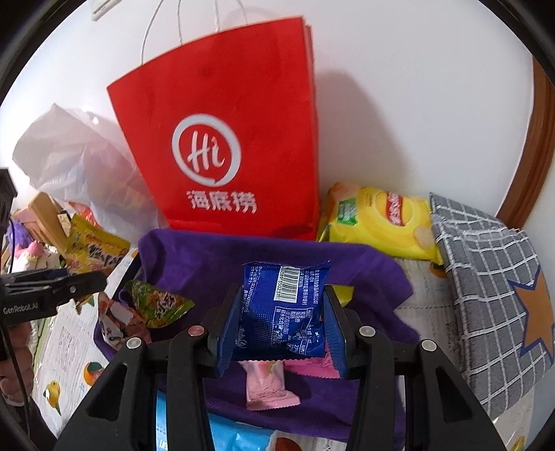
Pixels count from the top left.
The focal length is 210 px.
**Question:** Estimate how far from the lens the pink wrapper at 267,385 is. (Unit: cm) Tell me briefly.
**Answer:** The camera is 15.3 centimetres from the pink wrapper at 267,385.

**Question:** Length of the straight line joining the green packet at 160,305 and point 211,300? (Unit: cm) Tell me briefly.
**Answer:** I get 6.7 centimetres.

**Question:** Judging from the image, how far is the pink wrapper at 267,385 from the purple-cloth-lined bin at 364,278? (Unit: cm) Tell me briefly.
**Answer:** Around 14.8 centimetres, point to point.

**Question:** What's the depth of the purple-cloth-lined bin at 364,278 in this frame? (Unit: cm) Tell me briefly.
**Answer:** 21.8 centimetres from the camera.

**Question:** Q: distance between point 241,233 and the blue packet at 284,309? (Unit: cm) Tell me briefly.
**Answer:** Roughly 18.6 centimetres in a straight line.

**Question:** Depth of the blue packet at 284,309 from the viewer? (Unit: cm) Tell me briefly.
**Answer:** The depth is 10.3 centimetres.

